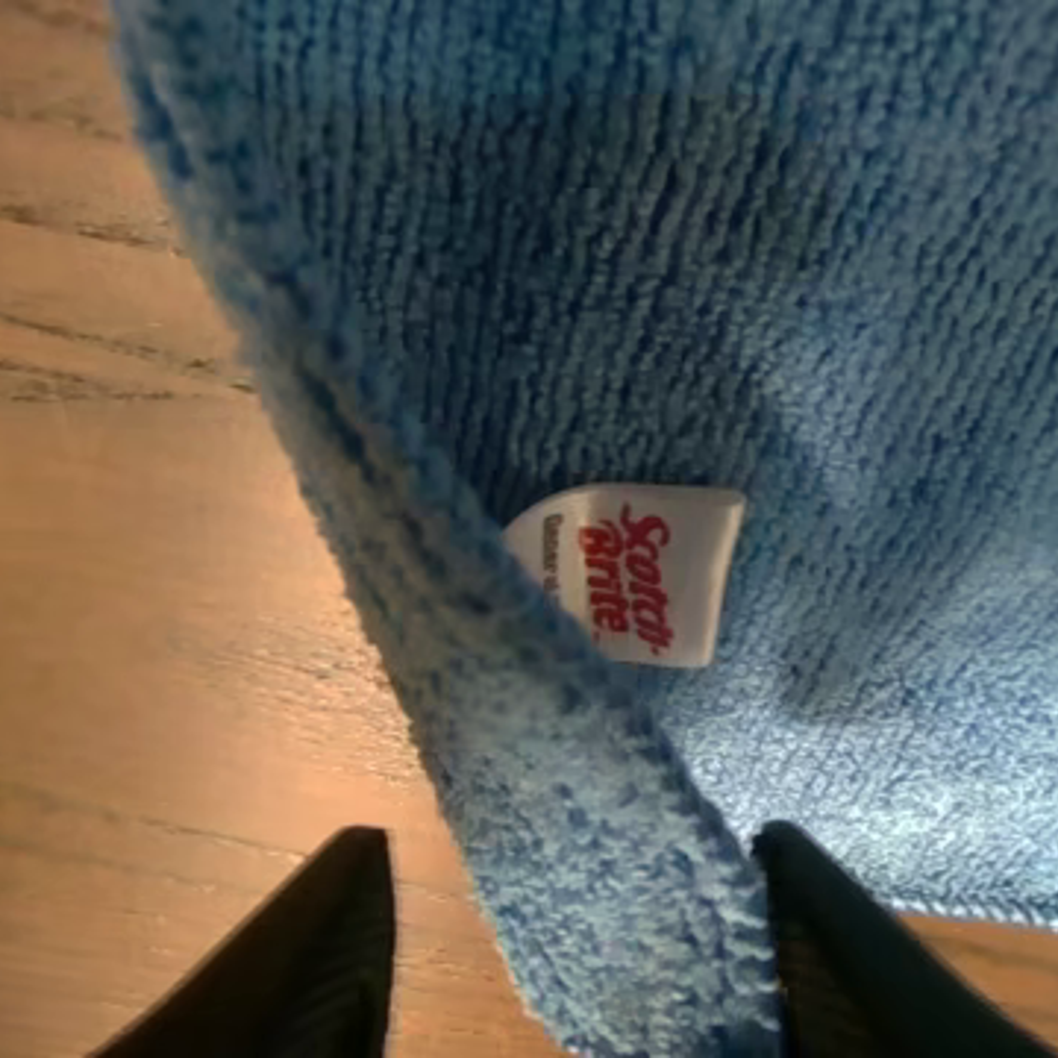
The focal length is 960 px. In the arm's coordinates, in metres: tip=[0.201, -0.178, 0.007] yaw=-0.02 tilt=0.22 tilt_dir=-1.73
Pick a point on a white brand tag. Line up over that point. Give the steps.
White brand tag: pixel (624, 545)
Spot straight below the gripper: (541, 869)
Error right in the image ≈ 0.006 m
Error up in the image ≈ 0.029 m
Image right, in the arm's axes = (cos(yaw), sin(yaw)) = (cos(-0.02), sin(-0.02)) = (1.000, -0.020)
Image up, in the arm's axes = (-sin(yaw), cos(yaw)) = (0.020, 1.000)
Move = error right * image right + error up * image up = 0.006 * (1.000, -0.020) + 0.029 * (0.020, 1.000) = (0.007, 0.029) m
Goal = tip + move = (0.201, -0.178) + (0.007, 0.029) = (0.208, -0.149) m
Distance to move = sqrt(0.007^2 + 0.029^2) = 0.030 m
Lined up before the move (within 0.02 m)? 0.030 >= 0.02, so no
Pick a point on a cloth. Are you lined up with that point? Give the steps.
Cloth: pixel (997, 277)
Spot straight below the gripper: (541, 869)
Error right in the image ≈ 0.033 m
Error up in the image ≈ 0.056 m
Image right, in the arm's axes = (cos(yaw), sin(yaw)) = (cos(-0.02), sin(-0.02)) = (1.000, -0.020)
Image up, in the arm's axes = (-sin(yaw), cos(yaw)) = (0.020, 1.000)
Move = error right * image right + error up * image up = 0.033 * (1.000, -0.020) + 0.056 * (0.020, 1.000) = (0.034, 0.055) m
Goal = tip + move = (0.201, -0.178) + (0.034, 0.055) = (0.235, -0.123) m
Distance to move = sqrt(0.034^2 + 0.055^2) = 0.065 m
Lined up (within 0.02 m)? 0.065 >= 0.02, so no
